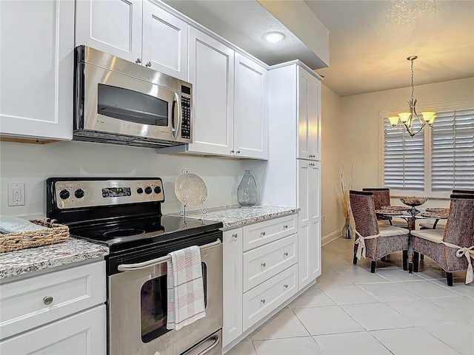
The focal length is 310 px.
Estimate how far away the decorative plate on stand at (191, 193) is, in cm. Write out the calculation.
Edges: (184, 169), (184, 217)
True size ~ 36.6 cm
Size in the image = 217 - 169 = 48 px
Distance = focal length * true size / size in the image = 310 * 36.6 / 48 = 236.4 cm
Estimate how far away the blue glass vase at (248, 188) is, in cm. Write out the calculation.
Edges: (247, 169), (247, 206)
True size ~ 35.3 cm
Size in the image = 206 - 169 = 37 px
Distance = focal length * true size / size in the image = 310 * 35.3 / 37 = 295.8 cm
